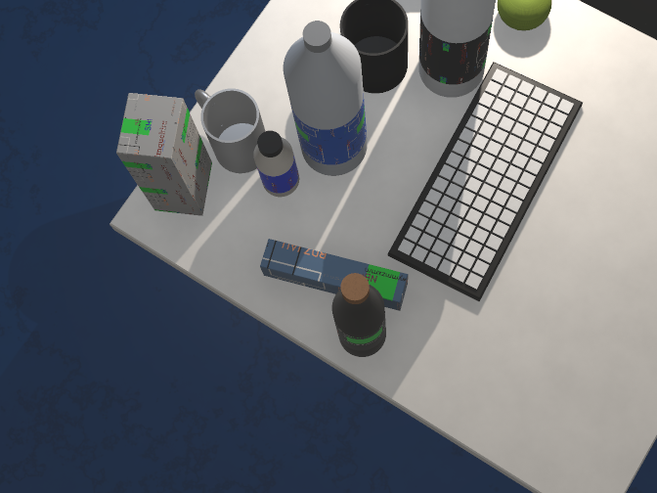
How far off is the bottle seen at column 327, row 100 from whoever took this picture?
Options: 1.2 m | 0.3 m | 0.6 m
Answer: 1.2 m
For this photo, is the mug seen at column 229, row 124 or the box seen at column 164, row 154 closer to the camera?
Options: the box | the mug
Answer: the box
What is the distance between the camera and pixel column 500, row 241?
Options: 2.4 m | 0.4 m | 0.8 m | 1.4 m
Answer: 1.4 m
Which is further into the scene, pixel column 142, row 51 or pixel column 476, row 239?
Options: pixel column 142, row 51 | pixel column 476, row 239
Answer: pixel column 142, row 51
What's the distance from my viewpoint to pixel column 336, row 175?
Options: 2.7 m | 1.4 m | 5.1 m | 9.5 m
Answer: 1.4 m
